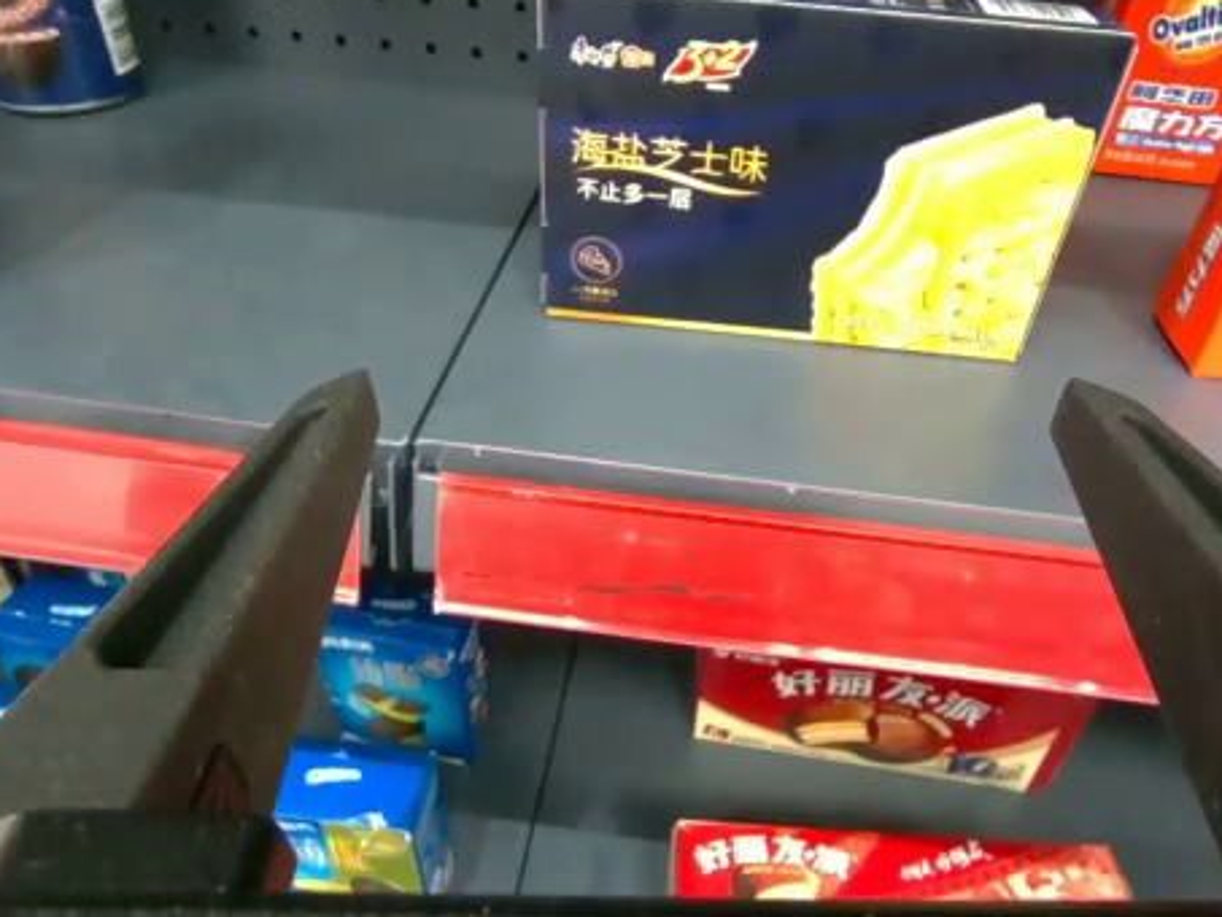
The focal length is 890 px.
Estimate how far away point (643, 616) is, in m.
0.267
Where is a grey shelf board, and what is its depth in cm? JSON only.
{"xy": [883, 435], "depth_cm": 28.1}
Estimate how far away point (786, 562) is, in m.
0.258
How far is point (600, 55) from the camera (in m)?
0.270
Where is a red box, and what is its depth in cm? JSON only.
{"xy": [929, 726], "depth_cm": 63.1}
